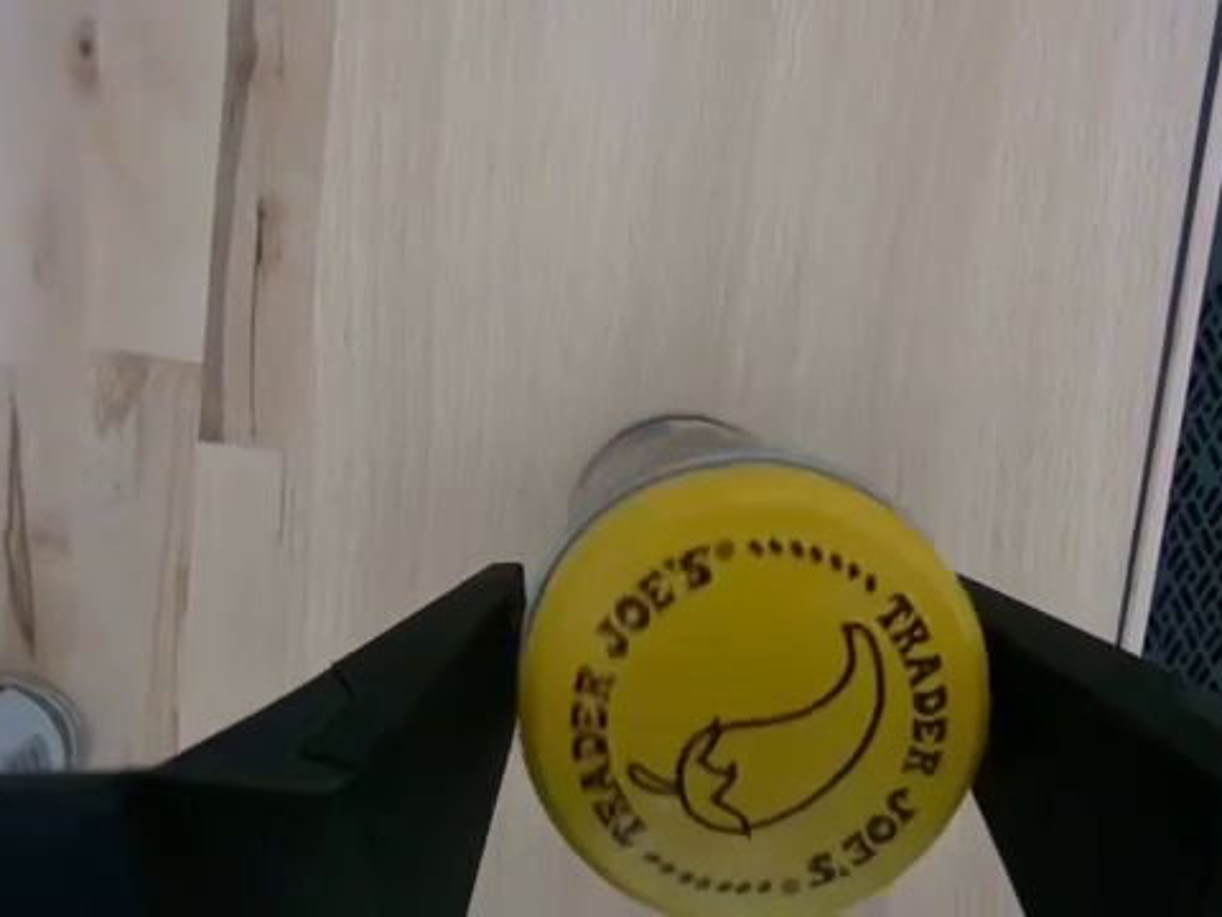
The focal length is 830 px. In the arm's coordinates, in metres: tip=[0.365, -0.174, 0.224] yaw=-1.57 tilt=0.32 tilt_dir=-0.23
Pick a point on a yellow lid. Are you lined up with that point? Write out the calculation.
Yellow lid: at (754, 671)
Going straight down, the gripper lands at: (733, 605)
Offset right in the picture ~ -0.003 m
Offset up in the picture ~ 0.001 m
Picture right, in the arm's axes = (cos(yaw), sin(yaw)) = (cos(-1.57), sin(-1.57)) = (0.001, -1.000)
Picture up, in the arm's axes = (-sin(yaw), cos(yaw)) = (1.000, 0.001)
Move = offset right * picture right + offset up * picture up = -0.003 * (0.001, -1.000) + 0.001 * (1.000, 0.001) = (0.001, 0.003) m
Goal = tip + move = (0.365, -0.174) + (0.001, 0.003) = (0.366, -0.171) m
Length of the move = sqrt(0.001**2 + 0.003**2) = 0.003 m
Lined up (within 0.02 m)? 0.003 < 0.02, so yes
